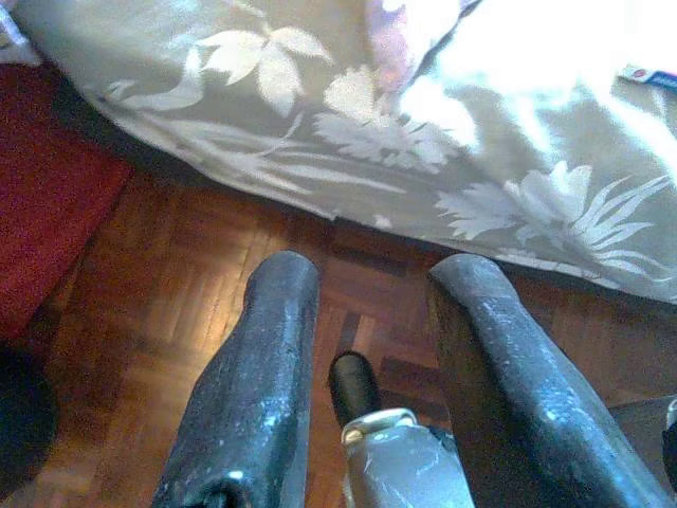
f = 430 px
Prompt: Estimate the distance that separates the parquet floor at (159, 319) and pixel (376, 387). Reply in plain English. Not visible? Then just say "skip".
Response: Looks like 14.3 inches.

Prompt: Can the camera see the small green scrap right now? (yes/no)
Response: No.

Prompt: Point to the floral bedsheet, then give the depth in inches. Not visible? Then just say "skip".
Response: (349, 137), 12.0 inches

